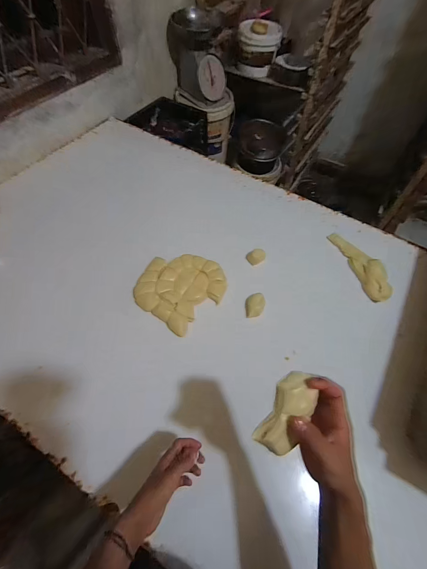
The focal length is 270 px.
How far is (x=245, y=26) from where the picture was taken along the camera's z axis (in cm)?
126.3

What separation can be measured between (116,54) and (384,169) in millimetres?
1691

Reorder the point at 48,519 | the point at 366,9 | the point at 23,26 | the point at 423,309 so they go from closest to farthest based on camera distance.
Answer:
the point at 423,309 < the point at 23,26 < the point at 48,519 < the point at 366,9

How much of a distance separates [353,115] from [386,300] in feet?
5.315

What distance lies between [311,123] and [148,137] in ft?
3.051

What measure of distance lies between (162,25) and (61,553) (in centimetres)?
210.9

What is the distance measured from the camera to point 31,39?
841mm

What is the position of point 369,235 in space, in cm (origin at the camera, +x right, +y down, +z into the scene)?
(51.3, -16.1, 86.0)

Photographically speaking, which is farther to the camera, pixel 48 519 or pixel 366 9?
pixel 366 9

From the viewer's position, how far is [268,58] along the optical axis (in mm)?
1334

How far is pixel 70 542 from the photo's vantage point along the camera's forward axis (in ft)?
3.172

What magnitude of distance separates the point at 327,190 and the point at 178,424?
6.912 feet

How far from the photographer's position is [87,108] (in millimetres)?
1073

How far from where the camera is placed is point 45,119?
97.8 cm

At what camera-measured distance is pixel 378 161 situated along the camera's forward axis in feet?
5.789

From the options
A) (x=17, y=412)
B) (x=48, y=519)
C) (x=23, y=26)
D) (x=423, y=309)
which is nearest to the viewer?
(x=17, y=412)

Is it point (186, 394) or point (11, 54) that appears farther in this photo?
point (11, 54)

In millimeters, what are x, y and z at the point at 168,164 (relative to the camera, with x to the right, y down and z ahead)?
(-183, -496, 1090)

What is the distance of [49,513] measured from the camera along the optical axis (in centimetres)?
93.9

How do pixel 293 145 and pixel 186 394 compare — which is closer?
pixel 186 394

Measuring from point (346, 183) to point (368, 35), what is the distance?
0.840 m

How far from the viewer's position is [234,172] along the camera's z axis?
1.004 meters

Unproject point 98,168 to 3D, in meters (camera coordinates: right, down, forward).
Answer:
(-0.468, -0.474, 1.086)
